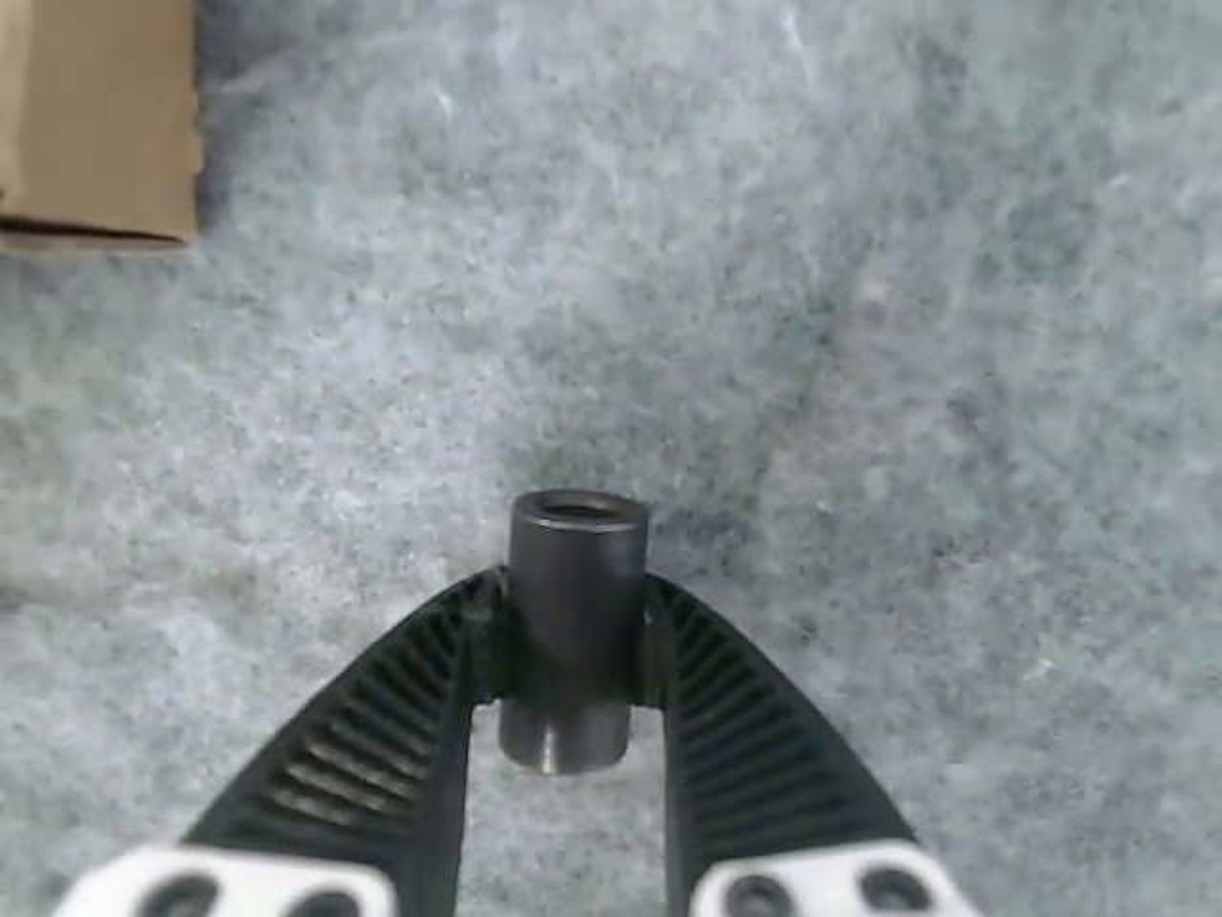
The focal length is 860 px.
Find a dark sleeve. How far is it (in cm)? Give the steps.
Pixel: (575, 554)
Edges: (569, 773), (580, 490)
Span in the image = sqrt((580 - 569)^2 + (773 - 490)^2) = 283 px
Physical span: about 3.8 cm
Distance from the camera = focal length * physical span / span in the image = 860 * 3.8 / 283 = 11.5 cm
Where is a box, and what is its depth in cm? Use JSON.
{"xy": [86, 115], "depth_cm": 10.2}
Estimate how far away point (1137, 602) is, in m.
0.130
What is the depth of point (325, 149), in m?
0.123
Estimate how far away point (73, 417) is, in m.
0.131
